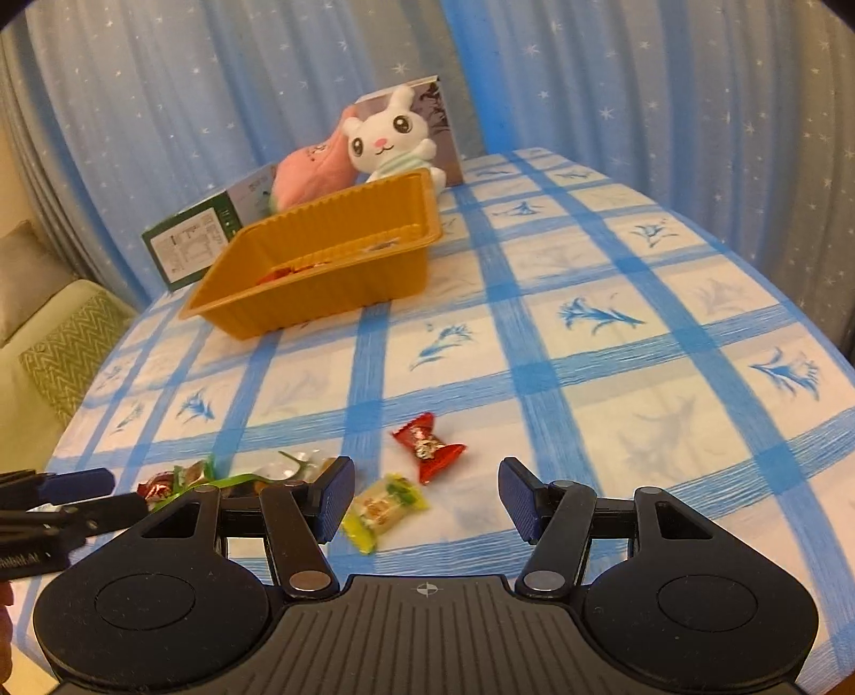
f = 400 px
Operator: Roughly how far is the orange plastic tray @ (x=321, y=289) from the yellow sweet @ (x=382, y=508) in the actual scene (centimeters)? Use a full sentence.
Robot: The estimated distance from the yellow sweet @ (x=382, y=508) to the orange plastic tray @ (x=321, y=289) is 22.3 cm.
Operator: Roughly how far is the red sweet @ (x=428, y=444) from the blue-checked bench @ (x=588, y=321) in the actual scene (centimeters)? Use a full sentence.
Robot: The estimated distance from the blue-checked bench @ (x=588, y=321) to the red sweet @ (x=428, y=444) is 15.6 cm.
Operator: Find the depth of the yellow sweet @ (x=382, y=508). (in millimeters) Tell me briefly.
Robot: The yellow sweet @ (x=382, y=508) is at a depth of 197 mm.
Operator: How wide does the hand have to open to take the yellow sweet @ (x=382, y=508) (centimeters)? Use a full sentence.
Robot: From the image, the width of the yellow sweet @ (x=382, y=508) is estimated at 2.5 cm.
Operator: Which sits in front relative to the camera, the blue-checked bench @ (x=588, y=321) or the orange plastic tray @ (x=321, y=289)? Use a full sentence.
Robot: From the camera's viewpoint, the closer of the blue-checked bench @ (x=588, y=321) and the orange plastic tray @ (x=321, y=289) is the blue-checked bench.
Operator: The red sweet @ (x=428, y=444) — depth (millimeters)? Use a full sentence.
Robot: The distance between the lens and the red sweet @ (x=428, y=444) is 215 mm.
